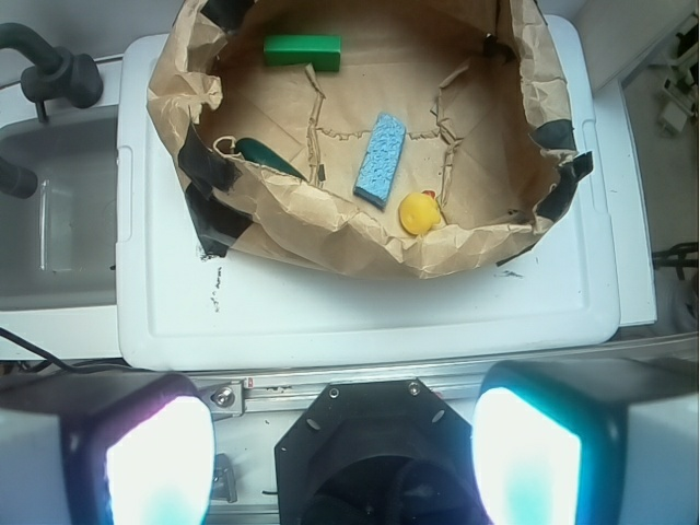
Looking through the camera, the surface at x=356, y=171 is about 0.300m away.
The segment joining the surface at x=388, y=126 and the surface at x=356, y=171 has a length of 0.044m.
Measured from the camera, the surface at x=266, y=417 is 0.295m away.
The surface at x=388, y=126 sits 0.290m from the camera.
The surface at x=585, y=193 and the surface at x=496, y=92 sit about 0.120m from each other.
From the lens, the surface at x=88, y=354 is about 0.307m away.
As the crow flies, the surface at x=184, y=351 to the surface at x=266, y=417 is 0.087m.
